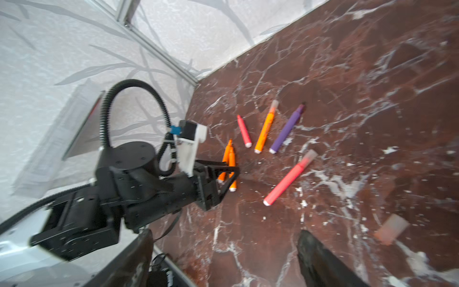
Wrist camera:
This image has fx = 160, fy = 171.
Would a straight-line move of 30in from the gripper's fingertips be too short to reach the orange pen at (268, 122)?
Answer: Nope
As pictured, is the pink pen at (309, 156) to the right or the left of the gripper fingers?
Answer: Right
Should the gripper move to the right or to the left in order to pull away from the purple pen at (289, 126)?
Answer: Left
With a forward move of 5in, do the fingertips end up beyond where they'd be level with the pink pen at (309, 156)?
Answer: Nope
